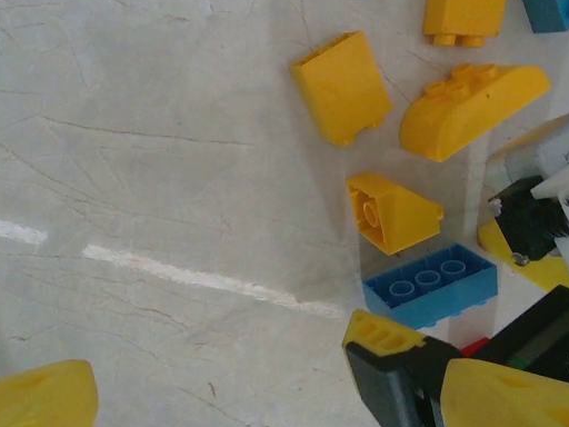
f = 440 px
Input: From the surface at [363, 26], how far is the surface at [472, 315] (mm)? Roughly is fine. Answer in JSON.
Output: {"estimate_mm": 191}
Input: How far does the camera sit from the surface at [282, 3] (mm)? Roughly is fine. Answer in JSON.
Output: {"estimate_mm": 187}
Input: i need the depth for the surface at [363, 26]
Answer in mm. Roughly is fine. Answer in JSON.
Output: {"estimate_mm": 201}
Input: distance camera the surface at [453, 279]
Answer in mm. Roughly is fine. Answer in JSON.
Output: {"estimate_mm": 237}
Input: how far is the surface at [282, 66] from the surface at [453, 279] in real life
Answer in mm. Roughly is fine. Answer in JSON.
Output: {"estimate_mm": 143}
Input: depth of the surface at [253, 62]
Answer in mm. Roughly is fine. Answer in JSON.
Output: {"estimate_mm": 191}
